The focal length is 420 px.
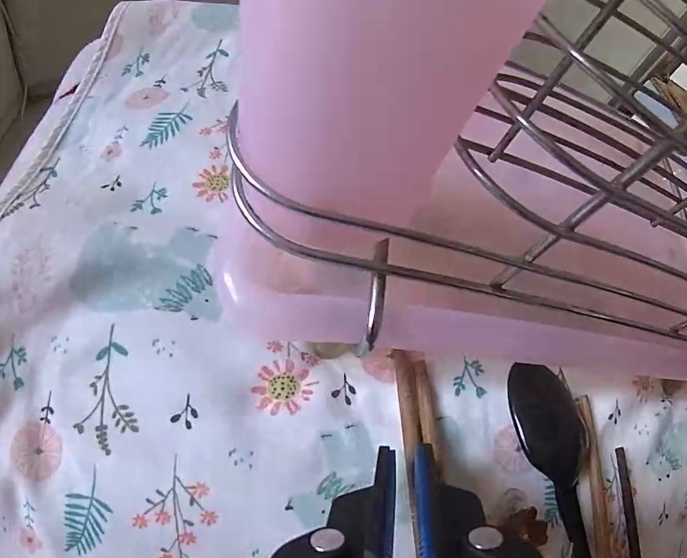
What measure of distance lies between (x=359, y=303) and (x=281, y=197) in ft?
0.13

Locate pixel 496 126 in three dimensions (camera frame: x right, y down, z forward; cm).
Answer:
(6.3, -6.9, 16.7)

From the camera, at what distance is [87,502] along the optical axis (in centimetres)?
10.7

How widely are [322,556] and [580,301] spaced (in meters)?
0.12

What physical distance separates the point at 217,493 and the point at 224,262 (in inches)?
2.86

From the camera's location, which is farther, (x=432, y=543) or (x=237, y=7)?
(x=237, y=7)

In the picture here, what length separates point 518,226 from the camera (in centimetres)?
14.4

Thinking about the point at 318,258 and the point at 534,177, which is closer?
the point at 318,258

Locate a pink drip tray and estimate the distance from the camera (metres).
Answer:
(478, 325), 0.129 metres

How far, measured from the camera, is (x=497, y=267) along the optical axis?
0.431ft

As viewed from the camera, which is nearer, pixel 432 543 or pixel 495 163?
pixel 432 543

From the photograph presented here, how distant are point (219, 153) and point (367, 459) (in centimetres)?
14.2

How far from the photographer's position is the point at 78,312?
0.446 feet

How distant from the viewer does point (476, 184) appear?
0.15 meters

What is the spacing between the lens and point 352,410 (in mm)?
141

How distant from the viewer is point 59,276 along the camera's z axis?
134 mm

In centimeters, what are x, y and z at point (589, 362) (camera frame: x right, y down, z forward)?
(9.5, 3.0, 14.0)

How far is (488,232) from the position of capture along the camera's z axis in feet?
0.46
